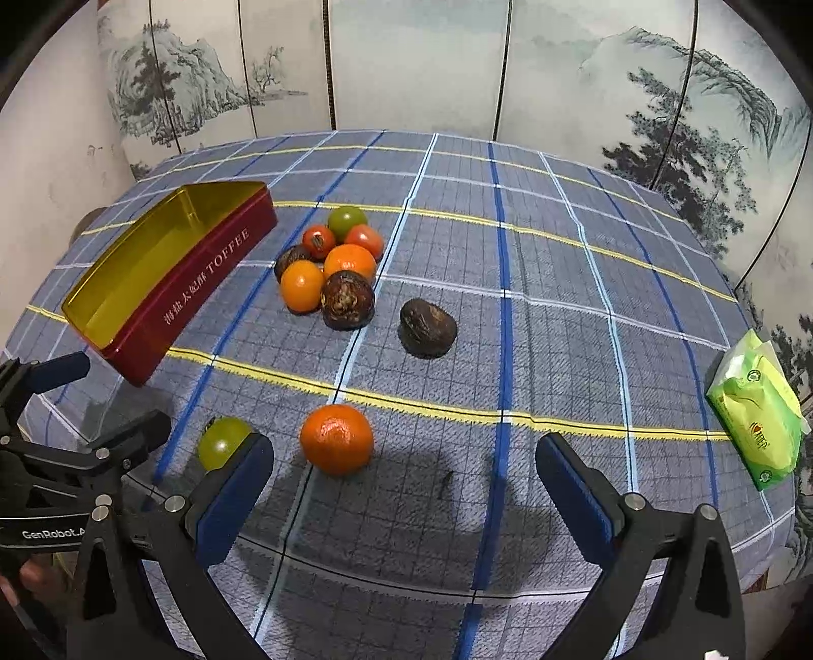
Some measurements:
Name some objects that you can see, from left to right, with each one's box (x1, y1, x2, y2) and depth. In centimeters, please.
- green tomato: [198, 417, 253, 472], 14.0 cm
- dark brown dried fruit: [274, 244, 311, 282], 23.9 cm
- red tomato: [302, 225, 336, 260], 24.7 cm
- dark brown dried fruit: [321, 270, 375, 330], 19.9 cm
- green tomato: [327, 206, 367, 243], 26.0 cm
- red tomato: [344, 224, 385, 261], 24.7 cm
- dark brown dried fruit: [398, 298, 458, 358], 18.9 cm

